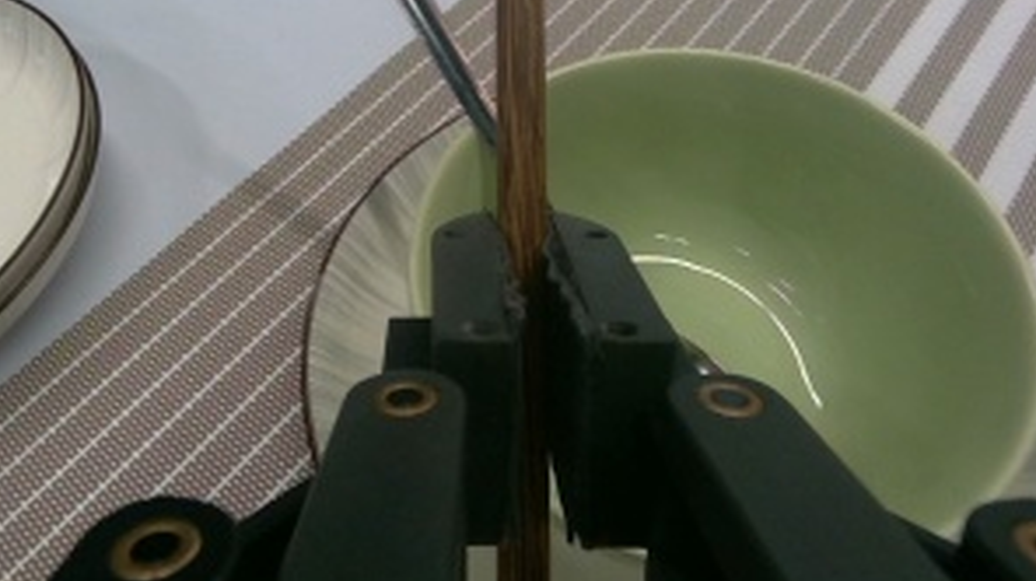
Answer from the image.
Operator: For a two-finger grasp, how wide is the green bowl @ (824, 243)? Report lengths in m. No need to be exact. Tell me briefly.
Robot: 0.07 meters or so.
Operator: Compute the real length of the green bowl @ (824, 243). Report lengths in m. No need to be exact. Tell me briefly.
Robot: Best guess, 0.11 meters.
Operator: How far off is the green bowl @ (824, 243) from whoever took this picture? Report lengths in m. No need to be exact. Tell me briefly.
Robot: 0.19 meters, roughly.
